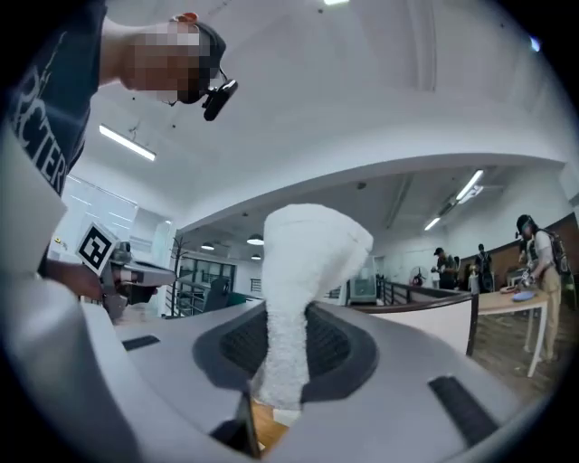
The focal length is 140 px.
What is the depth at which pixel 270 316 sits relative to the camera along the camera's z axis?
88mm

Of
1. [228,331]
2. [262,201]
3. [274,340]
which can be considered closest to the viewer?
[228,331]

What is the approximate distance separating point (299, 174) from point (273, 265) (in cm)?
140.2

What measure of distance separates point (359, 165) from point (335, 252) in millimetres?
1269

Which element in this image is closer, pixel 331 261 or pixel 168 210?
pixel 331 261

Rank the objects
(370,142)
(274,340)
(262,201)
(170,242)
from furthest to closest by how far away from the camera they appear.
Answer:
(170,242) > (262,201) > (370,142) > (274,340)

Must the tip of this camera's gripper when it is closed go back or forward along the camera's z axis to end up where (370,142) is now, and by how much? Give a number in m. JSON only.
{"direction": "forward", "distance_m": 0.968}

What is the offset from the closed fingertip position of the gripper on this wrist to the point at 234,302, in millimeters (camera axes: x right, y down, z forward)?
(-528, 648, 1070)

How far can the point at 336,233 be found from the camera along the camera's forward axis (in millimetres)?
111

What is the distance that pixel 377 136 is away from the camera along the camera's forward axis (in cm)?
105.4

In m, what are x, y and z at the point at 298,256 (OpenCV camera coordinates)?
(0.006, 0.020, 0.103)

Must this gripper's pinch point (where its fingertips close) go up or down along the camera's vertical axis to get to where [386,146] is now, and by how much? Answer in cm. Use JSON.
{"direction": "up", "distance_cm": 81.4}

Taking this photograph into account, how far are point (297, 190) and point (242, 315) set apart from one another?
4.720 ft

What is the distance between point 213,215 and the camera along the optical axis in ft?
6.702

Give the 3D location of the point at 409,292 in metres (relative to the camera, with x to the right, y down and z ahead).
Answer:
(1.819, 0.956, 1.582)

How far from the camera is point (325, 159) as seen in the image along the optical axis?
4.170 ft

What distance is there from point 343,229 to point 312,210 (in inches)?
1.24

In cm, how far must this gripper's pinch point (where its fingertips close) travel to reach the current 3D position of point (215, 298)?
150.5

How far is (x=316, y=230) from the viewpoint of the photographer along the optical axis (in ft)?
0.360

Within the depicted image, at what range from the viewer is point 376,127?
1.082 m

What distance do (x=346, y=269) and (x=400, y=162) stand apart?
135.8 centimetres

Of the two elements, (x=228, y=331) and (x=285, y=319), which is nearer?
(x=228, y=331)

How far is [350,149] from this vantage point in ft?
3.807

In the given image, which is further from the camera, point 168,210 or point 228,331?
point 168,210

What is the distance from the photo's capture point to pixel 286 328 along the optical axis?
87mm

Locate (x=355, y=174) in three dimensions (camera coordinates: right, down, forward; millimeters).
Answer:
(607, -518, 1138)

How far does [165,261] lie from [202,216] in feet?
5.124
